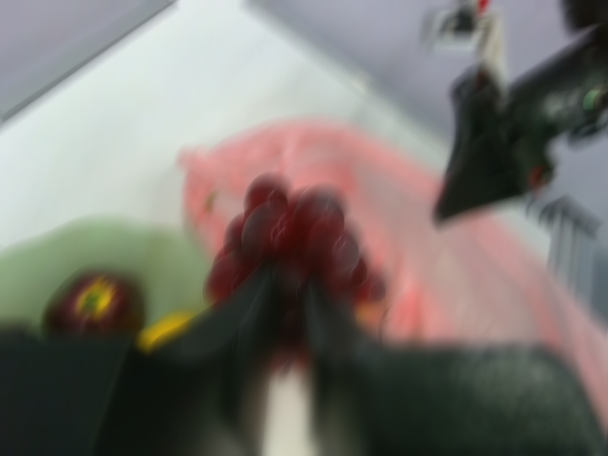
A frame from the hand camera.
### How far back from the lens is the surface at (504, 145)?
0.283 metres

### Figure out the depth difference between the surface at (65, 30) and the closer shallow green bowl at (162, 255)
0.079 metres

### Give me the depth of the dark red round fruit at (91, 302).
0.272 metres

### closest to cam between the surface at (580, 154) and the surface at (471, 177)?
The surface at (471, 177)

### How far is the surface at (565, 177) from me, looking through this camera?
0.628 metres

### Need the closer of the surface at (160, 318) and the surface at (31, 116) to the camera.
The surface at (160, 318)

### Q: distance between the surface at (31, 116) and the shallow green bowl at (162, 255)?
0.222 metres

